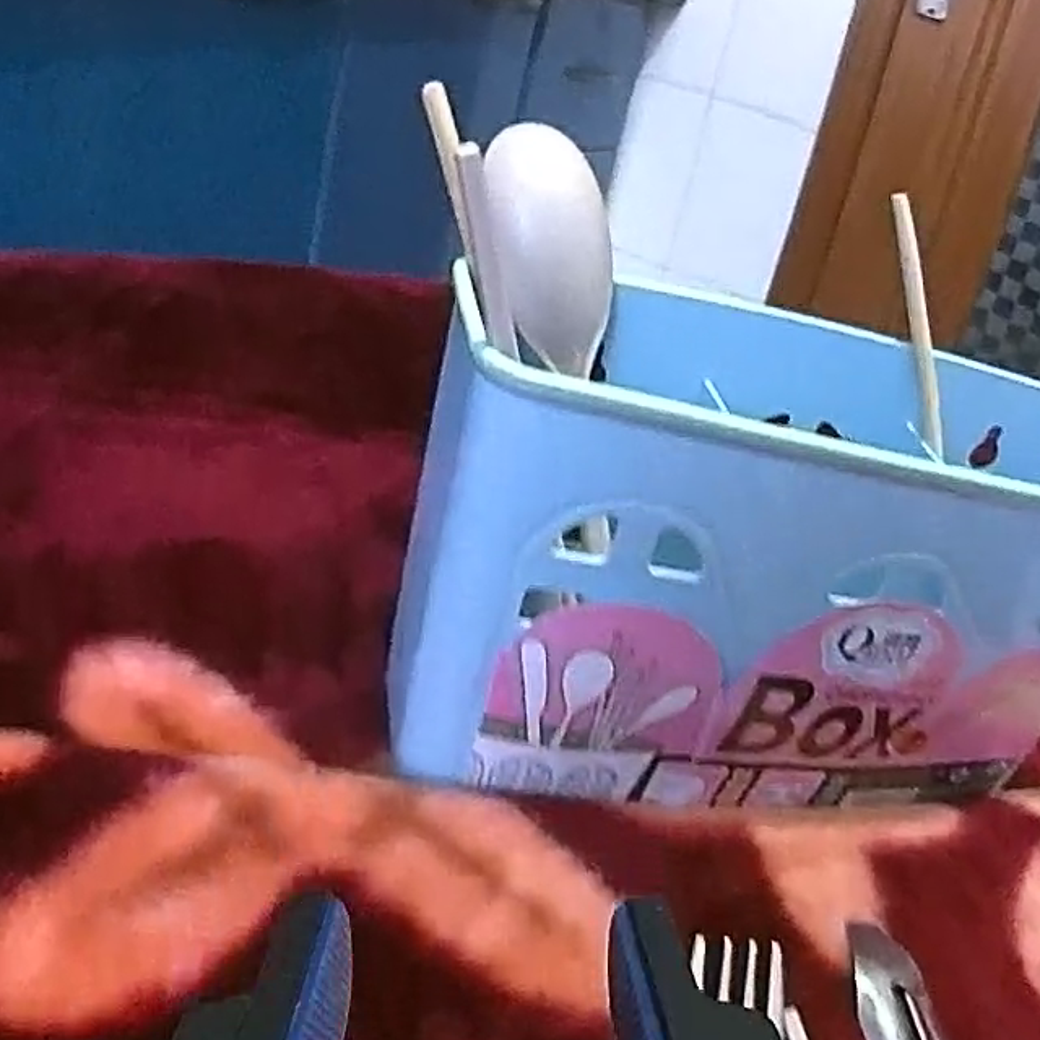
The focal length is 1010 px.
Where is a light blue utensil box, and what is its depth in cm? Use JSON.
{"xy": [753, 592], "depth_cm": 19.8}
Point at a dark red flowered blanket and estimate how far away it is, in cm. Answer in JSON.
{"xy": [122, 527], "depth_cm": 28.2}
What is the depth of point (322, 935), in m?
0.11
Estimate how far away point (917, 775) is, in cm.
25.5
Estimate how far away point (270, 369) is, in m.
0.38
